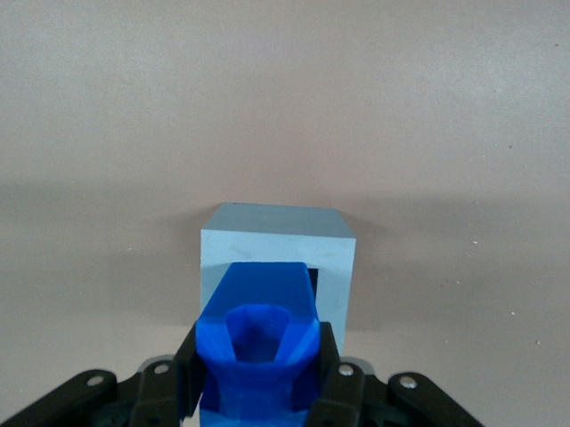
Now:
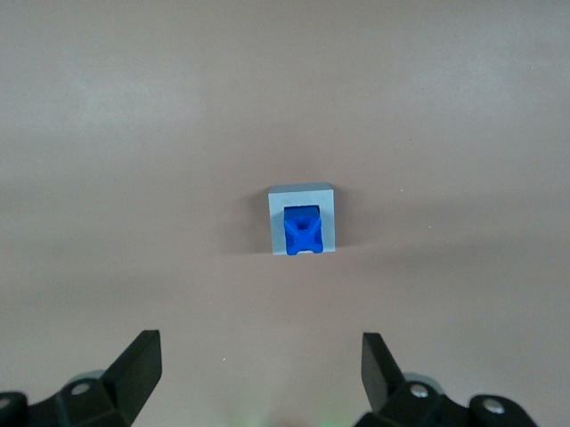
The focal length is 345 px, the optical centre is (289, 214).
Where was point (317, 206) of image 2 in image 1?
[313, 271]
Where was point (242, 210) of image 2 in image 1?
[161, 243]
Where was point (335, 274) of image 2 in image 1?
hidden
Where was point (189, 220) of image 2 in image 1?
[52, 249]
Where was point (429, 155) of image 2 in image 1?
[540, 181]
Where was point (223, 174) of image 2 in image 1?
[126, 167]
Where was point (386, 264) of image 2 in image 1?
[421, 370]
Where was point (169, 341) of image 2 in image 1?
out of view
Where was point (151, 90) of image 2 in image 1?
out of view
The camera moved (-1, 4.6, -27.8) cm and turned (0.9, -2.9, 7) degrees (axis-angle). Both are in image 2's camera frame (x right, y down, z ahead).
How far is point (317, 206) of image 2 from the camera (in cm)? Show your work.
Match in image 1: (313, 271)
Lens distortion: small
With the camera's turn undone = (313, 271) rotated by (-0.9, 2.9, -7) degrees = (338, 272)
Shift in y = 272 - 206 = 66 px
Pixels from centre = 272 - 214 = 58 px
Depth = (focal length × move down - pixels from centre × move ahead) / shift = (345 × 4.6 - 58 × (-27.8)) / 66 = (1587 - (-1612.4)) / 66 = 3199.4 / 66 = 48.5 cm
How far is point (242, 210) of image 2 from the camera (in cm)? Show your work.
Match in image 1: (161, 243)
Lens distortion: small
With the camera's turn undone = (161, 243) rotated by (-0.9, 2.9, -7) degrees = (185, 262)
Shift in x = 185 - 242 = -57 px
Pixels from centre = 185 - 289 = -104 px
Depth = (focal length × move right - pixels from centre × move ahead) / shift = (345 × (-1) - (-104) × (-27.8)) / (-57) = (-345 - 2891.2) / (-57) = -3236.2 / (-57) = 56.8 cm
